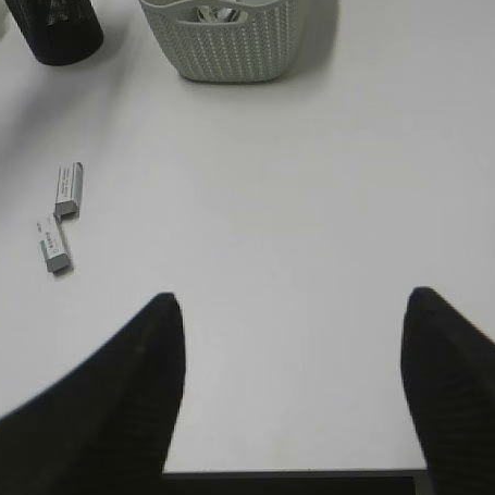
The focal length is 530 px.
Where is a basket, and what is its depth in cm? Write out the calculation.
Position in the image: (252, 49)
Edge pixels: (152, 31), (302, 31)
Size in the image = 302 - 152 = 150 px
Real size ≈ 13.9 cm
Distance from the camera = focal length * real size / size in the image = 530 * 13.9 / 150 = 49.1 cm
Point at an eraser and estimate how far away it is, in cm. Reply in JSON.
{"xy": [70, 186], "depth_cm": 44.9}
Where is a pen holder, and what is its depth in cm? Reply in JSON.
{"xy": [52, 11], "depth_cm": 54.2}
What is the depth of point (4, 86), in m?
0.560
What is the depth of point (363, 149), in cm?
46.1
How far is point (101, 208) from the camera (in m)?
0.443
